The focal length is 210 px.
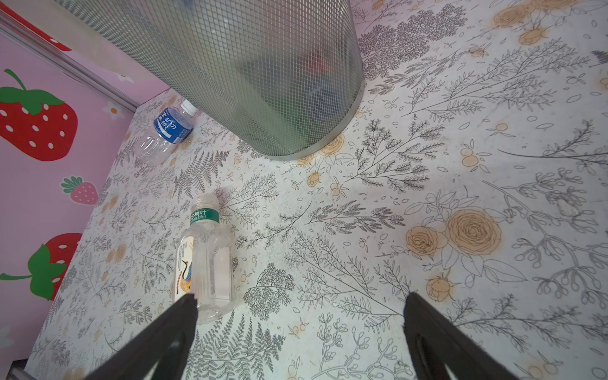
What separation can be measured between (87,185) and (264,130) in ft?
2.425

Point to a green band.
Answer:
(205, 215)

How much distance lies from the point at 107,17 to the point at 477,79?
339mm

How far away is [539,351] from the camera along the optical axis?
0.488 feet

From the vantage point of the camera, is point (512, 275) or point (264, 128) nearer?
point (512, 275)

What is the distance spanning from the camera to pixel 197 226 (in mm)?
296

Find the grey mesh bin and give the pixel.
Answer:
(263,66)

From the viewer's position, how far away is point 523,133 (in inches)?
7.82

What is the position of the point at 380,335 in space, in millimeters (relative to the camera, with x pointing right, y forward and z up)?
(73, 194, -129)

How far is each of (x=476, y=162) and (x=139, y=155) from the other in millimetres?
665

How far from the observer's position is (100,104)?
0.714 m

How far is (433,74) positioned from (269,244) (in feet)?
0.956

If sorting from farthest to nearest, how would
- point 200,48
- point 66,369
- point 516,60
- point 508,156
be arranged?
point 66,369 > point 516,60 > point 508,156 > point 200,48

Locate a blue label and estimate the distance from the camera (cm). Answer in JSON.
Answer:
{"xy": [168, 130], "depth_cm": 46.3}

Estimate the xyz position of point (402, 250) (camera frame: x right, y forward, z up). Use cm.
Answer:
(10.0, 21.1, -6.1)

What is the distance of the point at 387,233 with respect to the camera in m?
0.222

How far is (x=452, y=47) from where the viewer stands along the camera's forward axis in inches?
10.42

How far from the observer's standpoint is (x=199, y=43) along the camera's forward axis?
15.9 cm

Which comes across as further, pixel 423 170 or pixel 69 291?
pixel 69 291

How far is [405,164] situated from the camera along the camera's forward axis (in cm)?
24.0
